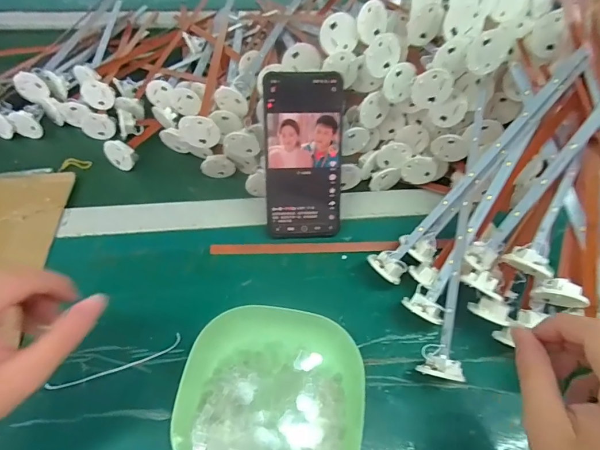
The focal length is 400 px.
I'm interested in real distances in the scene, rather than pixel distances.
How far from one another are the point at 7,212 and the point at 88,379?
20.8cm

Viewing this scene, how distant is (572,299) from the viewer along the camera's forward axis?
30.7cm

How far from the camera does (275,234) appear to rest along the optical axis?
42.3 centimetres

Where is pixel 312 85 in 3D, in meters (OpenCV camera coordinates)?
(0.012, -0.132, 0.380)

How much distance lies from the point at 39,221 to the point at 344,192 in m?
0.331

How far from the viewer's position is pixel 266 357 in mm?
355

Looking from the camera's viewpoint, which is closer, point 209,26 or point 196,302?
point 196,302

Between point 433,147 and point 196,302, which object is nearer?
point 196,302

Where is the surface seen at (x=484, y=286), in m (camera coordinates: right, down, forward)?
(0.156, 0.052, 0.337)

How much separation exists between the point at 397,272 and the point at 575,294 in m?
0.142

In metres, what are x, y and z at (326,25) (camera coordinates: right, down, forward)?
(0.025, -0.189, 0.377)

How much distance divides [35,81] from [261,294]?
1.300 ft

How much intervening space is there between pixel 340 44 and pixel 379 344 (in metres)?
0.288

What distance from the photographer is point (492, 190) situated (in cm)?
36.1

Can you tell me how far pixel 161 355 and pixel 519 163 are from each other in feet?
1.177

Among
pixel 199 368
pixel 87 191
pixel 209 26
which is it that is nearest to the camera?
pixel 199 368

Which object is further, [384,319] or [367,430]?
[384,319]

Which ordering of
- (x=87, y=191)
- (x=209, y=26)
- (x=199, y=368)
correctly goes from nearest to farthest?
(x=199, y=368) → (x=87, y=191) → (x=209, y=26)

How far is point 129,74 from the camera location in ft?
1.844

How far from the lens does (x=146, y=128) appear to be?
1.684 feet

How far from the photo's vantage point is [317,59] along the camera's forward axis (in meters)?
0.403

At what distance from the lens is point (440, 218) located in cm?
38.7

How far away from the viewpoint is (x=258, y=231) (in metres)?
0.434
